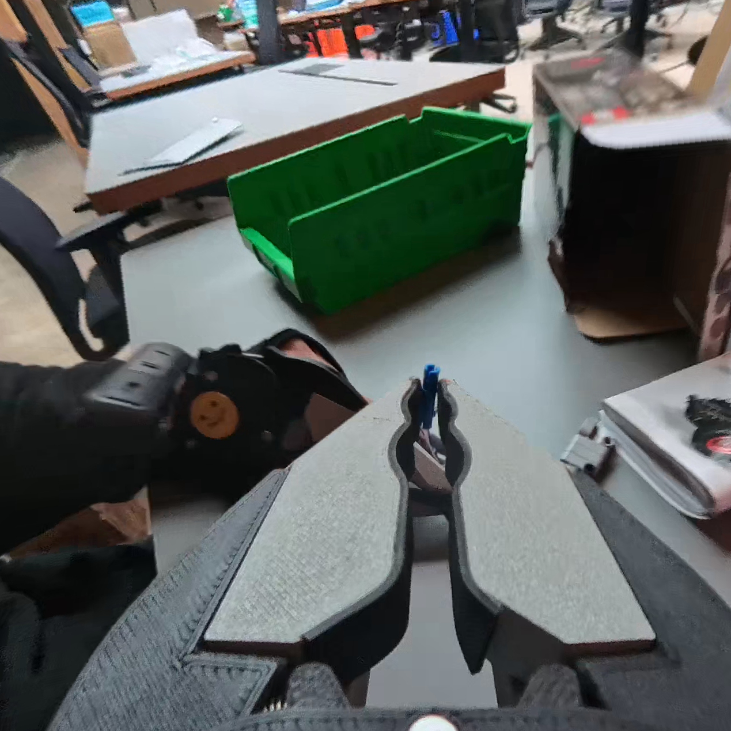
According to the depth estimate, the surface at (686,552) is 21.3 cm from the camera.
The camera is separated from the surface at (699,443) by 23.1 cm.
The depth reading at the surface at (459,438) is 10.2 cm.
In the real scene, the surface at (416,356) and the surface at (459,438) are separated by 31.2 cm, point to point.
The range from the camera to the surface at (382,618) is 6.6 cm.
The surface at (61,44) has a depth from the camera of 601.0 cm.
